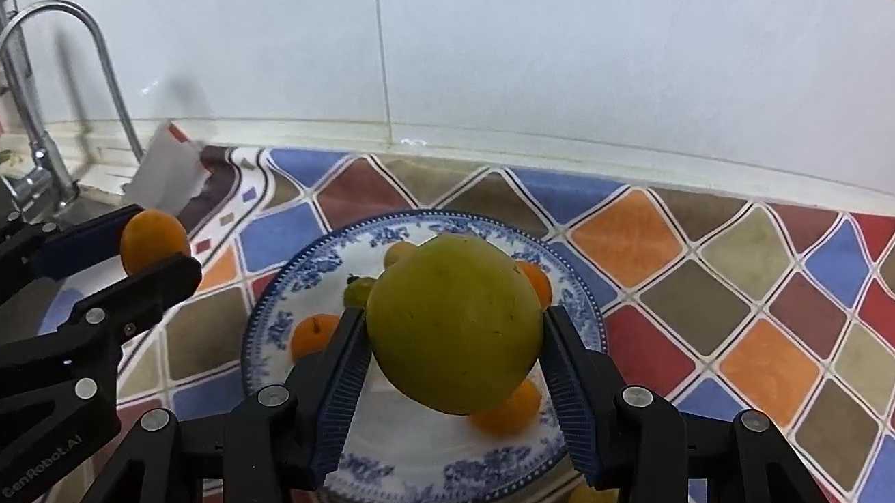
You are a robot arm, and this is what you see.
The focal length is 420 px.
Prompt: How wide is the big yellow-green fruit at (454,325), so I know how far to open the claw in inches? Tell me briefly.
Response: Just about 1.7 inches.

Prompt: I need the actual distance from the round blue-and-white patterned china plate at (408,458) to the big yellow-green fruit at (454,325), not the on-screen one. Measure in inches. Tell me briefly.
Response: roughly 5.3 inches

